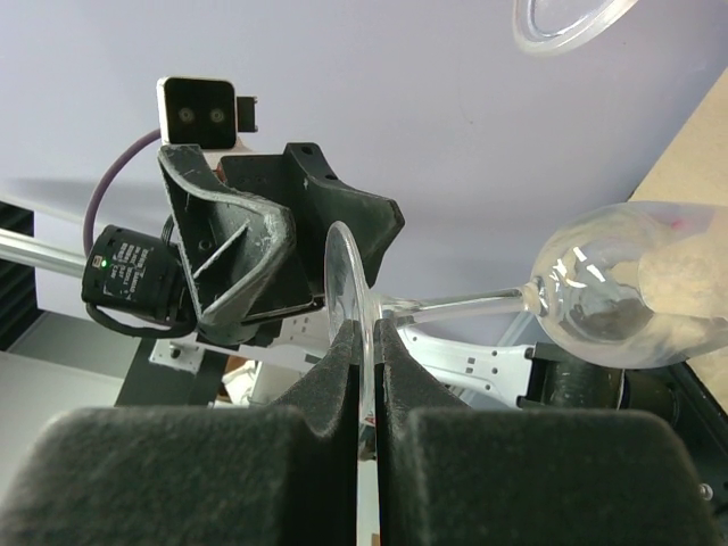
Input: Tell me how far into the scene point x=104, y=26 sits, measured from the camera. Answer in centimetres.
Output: 54.4cm
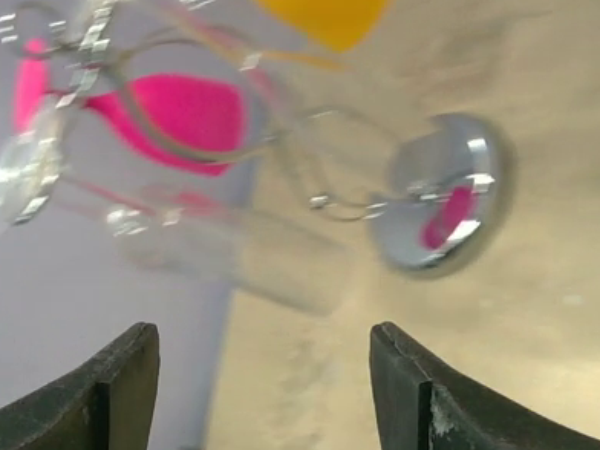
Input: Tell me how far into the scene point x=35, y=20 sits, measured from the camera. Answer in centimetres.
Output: 73.1cm
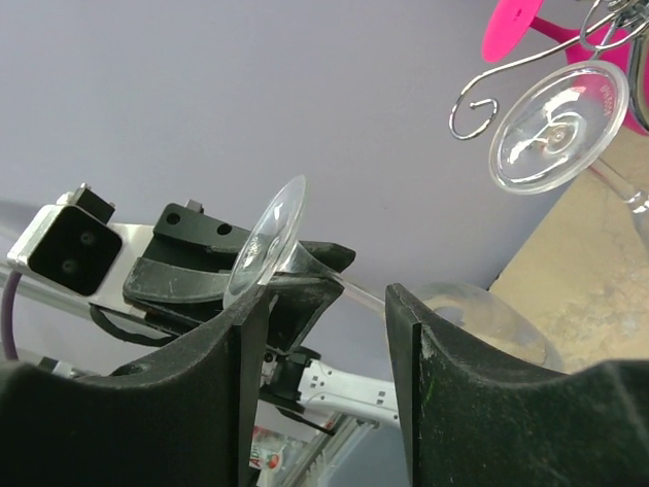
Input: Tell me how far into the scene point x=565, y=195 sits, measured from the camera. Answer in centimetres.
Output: 63.5cm
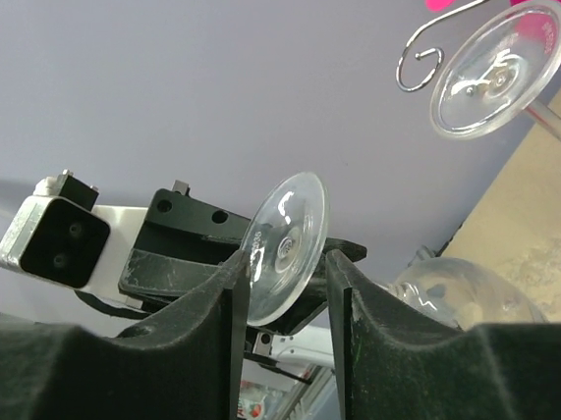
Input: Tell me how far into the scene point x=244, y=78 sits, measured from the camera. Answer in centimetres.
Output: 61.2cm
